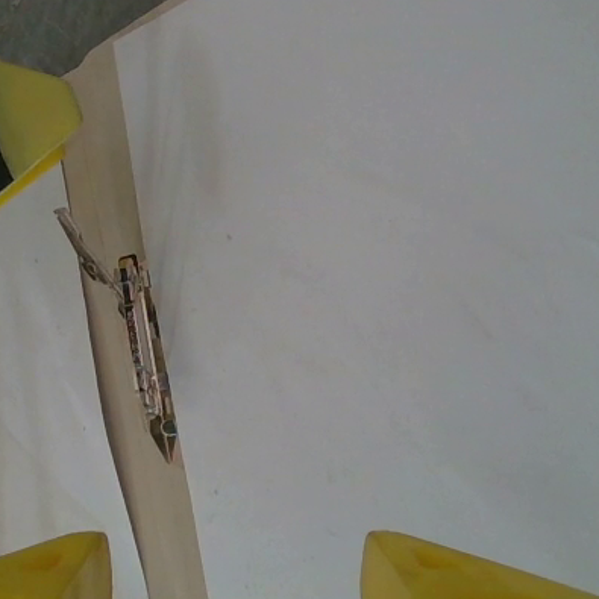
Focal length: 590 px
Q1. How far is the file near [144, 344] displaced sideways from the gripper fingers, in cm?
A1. left: 4.5

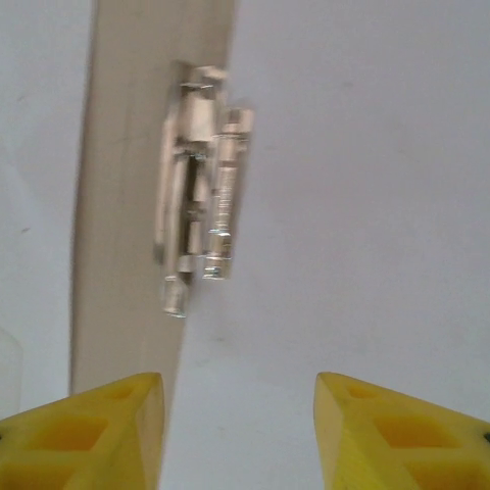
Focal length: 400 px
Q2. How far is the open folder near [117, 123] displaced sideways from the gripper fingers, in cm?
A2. left: 5.2

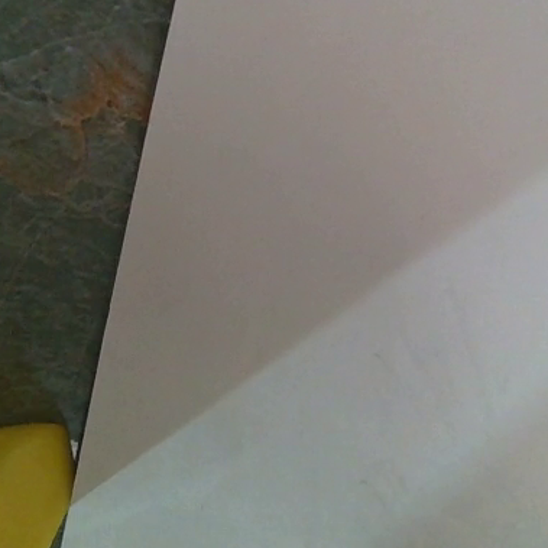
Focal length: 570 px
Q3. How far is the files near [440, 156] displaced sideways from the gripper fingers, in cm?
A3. right: 2.2

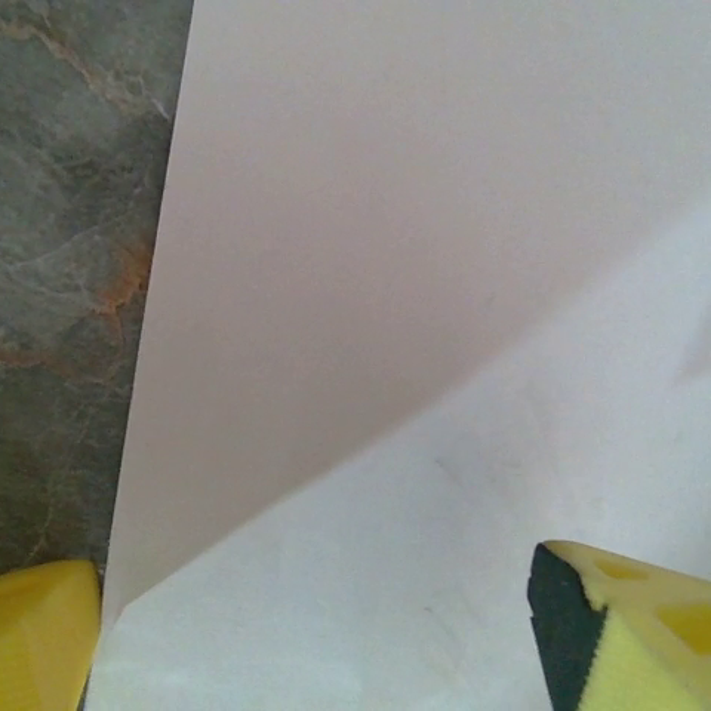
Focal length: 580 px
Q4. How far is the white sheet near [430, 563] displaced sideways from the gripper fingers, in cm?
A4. right: 2.2

